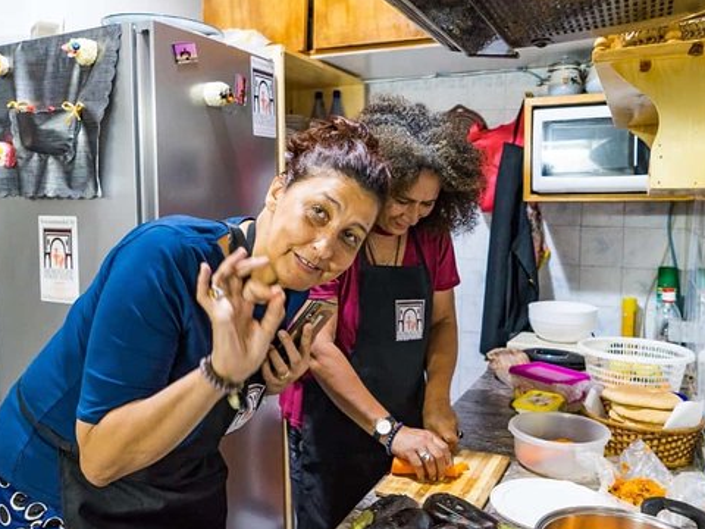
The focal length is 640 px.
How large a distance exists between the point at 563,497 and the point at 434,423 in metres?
0.40

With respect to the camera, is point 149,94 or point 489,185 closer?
point 149,94

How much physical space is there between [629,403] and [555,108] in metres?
1.40

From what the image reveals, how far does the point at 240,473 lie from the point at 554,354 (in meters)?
1.05

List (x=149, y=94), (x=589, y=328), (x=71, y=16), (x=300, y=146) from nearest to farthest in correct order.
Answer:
(x=300, y=146) < (x=149, y=94) < (x=71, y=16) < (x=589, y=328)

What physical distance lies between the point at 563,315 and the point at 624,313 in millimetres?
379

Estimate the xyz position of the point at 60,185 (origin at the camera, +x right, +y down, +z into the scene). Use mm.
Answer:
(-770, -208, 1669)

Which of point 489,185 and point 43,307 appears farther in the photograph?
point 489,185

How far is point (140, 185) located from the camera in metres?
1.60

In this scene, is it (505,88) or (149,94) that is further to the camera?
(505,88)

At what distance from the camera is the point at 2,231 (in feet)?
5.94

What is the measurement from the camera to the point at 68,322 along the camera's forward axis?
1.09 m

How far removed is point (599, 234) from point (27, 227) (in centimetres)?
225

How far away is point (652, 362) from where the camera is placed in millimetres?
1422

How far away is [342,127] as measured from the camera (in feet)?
3.84

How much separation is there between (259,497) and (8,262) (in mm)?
1055

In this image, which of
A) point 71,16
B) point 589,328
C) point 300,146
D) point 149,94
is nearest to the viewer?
point 300,146

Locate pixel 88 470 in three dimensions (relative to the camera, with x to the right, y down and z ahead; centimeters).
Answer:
(-39, 31, 95)

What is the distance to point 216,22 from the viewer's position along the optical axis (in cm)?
272

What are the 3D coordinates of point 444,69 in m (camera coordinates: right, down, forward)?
(0.42, -0.90, 2.91)

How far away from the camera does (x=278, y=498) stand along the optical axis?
219cm

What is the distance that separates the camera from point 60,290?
1716mm

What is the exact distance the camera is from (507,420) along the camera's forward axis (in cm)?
170
